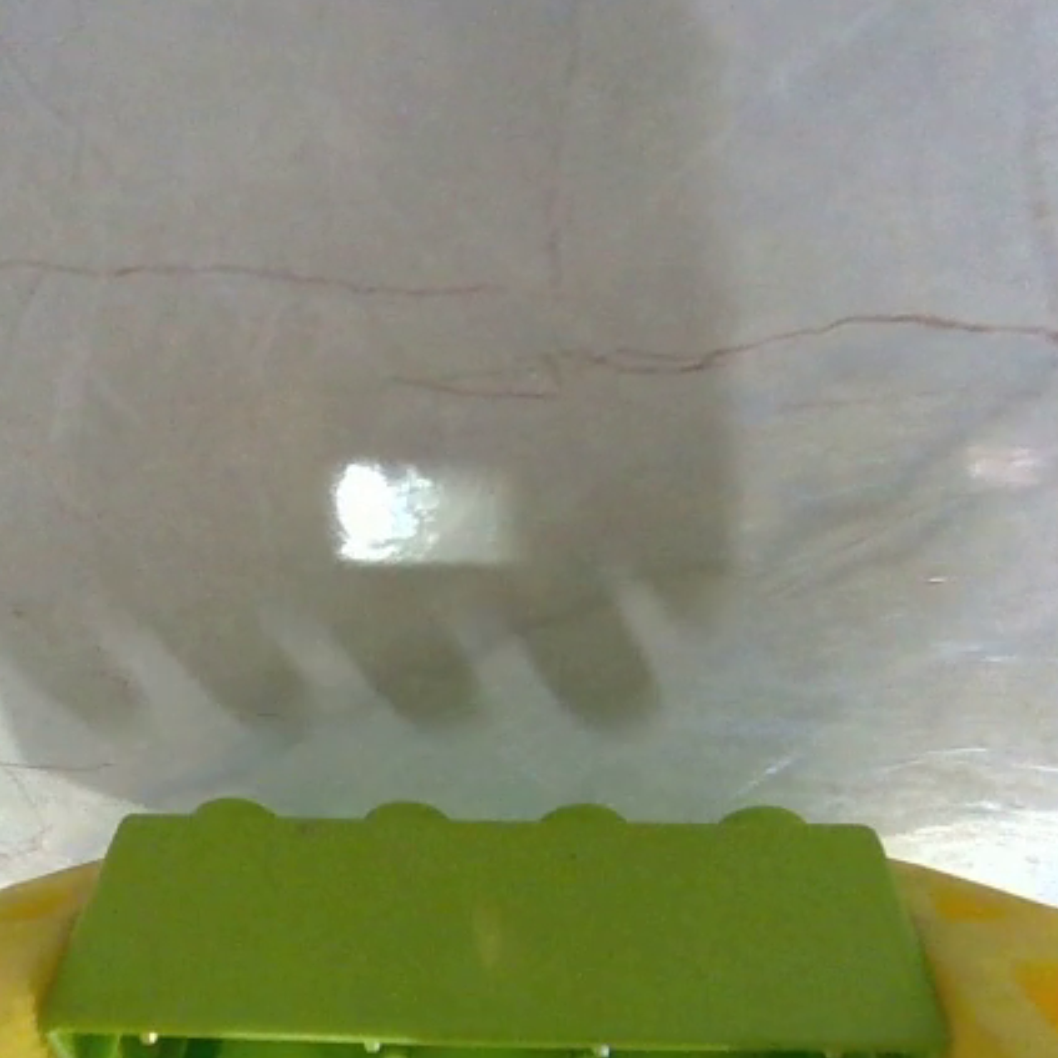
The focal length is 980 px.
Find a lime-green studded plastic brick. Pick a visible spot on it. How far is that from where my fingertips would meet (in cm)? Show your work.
Where the fingertips would meet: pixel (490, 917), depth: about 9.3 cm
Lime-green studded plastic brick: pixel (405, 974), depth: about 7.0 cm
Forward = object depth - fingertip depth = 7.0 - 9.3 = -2.3 cm
Right of the fingertips: about -0.6 cm
Down from the fingertips: about -0.5 cm
Straight-line distance = sqrt(forward^2 + right^2 + down^2) = sqrt((-2.3)^2 + (-0.6)^2 + (-0.5)^2) = 2.4 cm
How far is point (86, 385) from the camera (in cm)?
7.6
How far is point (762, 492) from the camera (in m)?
0.08
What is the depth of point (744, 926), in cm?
7.2
